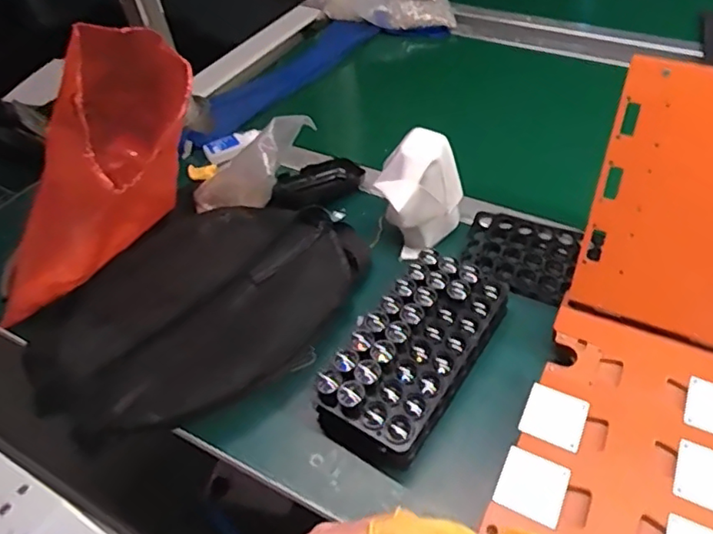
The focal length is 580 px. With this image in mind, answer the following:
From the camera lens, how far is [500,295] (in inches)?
22.05

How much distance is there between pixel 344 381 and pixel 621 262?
0.887ft

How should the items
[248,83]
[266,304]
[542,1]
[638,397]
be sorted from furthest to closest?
1. [542,1]
2. [248,83]
3. [266,304]
4. [638,397]

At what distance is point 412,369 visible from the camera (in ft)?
1.72

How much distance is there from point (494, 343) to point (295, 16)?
31.74 inches

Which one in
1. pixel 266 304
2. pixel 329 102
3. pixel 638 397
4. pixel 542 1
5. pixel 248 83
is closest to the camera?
pixel 638 397

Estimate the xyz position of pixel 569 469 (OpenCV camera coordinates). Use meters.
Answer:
(0.164, 0.154, 0.452)

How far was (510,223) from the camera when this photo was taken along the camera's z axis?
664mm

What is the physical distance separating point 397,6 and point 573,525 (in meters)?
0.88

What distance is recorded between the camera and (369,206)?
706 mm

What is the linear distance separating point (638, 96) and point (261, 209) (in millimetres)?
421

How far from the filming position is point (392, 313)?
1.799 feet

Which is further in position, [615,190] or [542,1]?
[542,1]

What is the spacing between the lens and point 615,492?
43.6cm

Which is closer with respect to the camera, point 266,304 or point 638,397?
point 638,397

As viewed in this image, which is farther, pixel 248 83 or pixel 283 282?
pixel 248 83

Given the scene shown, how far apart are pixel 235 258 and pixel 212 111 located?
0.33 m

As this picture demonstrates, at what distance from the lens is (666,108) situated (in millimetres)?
472

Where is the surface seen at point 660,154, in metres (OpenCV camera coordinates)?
(0.271, -0.099, 0.484)

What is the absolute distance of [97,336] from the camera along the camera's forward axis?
586 millimetres

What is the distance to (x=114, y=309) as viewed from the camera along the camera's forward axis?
1.987ft

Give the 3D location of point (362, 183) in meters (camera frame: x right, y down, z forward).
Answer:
(0.008, -0.107, 0.732)

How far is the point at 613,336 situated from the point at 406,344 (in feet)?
0.62
